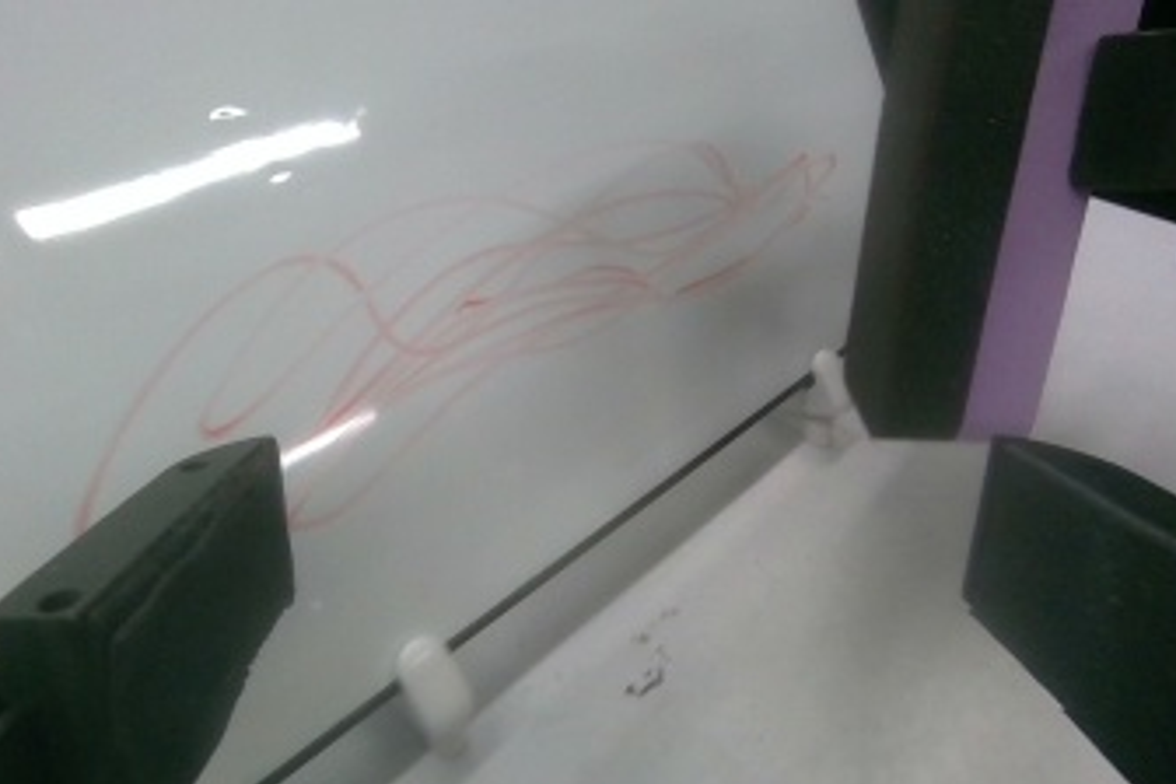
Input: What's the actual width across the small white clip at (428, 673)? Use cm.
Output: 1.4 centimeters
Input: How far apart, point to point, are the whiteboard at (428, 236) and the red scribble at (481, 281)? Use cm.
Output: 1.7 centimeters
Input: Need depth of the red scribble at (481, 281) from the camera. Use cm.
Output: 19.1 centimeters
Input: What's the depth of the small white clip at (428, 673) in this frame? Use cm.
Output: 16.9 centimeters
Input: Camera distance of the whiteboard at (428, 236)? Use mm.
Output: 183 millimeters
